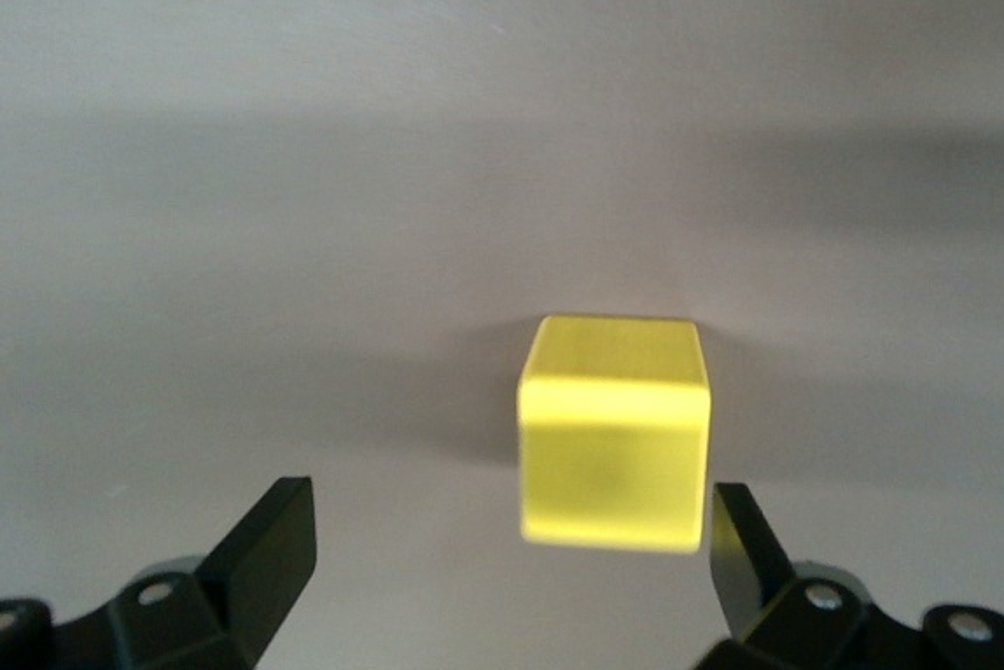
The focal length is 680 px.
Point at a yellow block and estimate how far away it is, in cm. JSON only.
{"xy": [613, 394], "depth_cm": 18.0}
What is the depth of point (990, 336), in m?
0.216
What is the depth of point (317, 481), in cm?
25.6
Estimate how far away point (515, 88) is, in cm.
21.0
